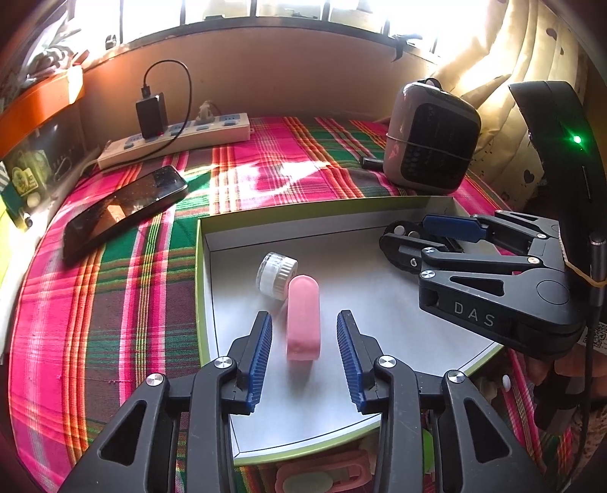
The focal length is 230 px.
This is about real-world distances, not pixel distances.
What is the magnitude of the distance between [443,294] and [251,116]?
45.0 centimetres

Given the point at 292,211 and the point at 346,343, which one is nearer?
the point at 346,343

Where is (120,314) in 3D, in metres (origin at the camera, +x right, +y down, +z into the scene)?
(-0.135, 0.042, 0.130)

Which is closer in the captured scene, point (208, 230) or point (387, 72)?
point (208, 230)

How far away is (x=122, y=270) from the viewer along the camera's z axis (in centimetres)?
15.2

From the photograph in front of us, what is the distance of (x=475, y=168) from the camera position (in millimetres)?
528

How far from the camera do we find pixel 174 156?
0.274 m

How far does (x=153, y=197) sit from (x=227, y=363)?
19.8 centimetres

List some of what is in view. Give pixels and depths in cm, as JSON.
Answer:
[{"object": "black phone", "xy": [121, 212], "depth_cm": 17.9}, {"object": "small white jar", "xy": [276, 276], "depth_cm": 13.4}, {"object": "charger", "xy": [151, 116], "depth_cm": 24.1}, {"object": "grey fan heater", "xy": [429, 136], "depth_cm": 20.2}]

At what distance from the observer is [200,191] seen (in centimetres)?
22.0

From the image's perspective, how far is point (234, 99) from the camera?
0.370m

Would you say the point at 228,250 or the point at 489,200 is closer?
the point at 228,250

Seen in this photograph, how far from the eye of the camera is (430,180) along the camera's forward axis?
9.45 inches

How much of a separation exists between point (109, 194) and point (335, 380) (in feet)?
0.968

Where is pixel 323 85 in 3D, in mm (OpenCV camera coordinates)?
(40, -352, 384)

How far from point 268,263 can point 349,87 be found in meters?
0.458

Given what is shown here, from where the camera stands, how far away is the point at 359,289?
16.3cm

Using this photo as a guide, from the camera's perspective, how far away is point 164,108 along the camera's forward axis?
10.17 inches
